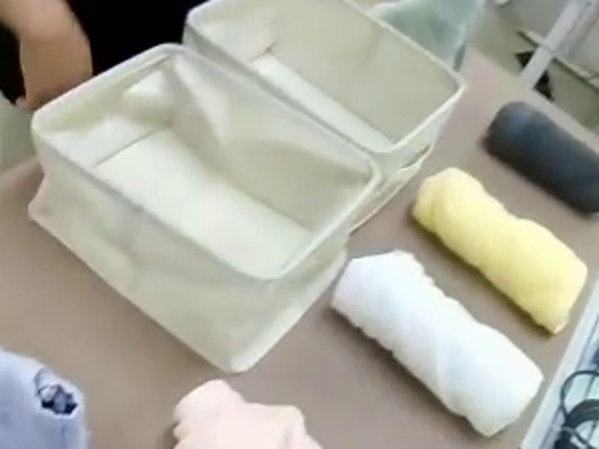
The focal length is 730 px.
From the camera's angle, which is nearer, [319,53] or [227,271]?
[227,271]

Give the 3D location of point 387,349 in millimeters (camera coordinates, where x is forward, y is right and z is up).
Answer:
(703, 87, -122)

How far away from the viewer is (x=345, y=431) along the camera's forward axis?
657mm

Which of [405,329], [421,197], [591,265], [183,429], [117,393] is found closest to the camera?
[183,429]

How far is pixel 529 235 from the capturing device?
809 millimetres

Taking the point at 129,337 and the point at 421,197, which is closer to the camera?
the point at 129,337

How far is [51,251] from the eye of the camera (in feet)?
2.256

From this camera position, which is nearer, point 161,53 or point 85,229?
point 85,229

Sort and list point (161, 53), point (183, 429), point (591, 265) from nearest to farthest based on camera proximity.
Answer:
1. point (183, 429)
2. point (161, 53)
3. point (591, 265)

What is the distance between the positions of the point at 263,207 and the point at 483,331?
0.905ft

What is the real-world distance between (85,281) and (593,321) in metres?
0.784

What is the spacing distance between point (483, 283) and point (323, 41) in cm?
37.6

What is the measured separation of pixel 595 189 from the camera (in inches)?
38.07

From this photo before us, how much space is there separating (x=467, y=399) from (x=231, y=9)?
0.527 metres

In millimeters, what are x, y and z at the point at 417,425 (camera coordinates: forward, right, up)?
(685, 116, -196)

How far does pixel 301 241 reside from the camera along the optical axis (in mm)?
790

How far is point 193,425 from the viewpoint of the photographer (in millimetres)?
556

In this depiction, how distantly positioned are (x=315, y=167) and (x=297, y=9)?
29.6cm

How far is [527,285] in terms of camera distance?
79.7 cm

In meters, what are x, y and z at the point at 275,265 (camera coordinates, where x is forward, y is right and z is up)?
(0.755, -0.025, -0.042)

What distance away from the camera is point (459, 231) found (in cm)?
81.8

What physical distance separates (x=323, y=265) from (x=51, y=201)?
0.276 m

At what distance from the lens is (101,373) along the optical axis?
0.620 meters
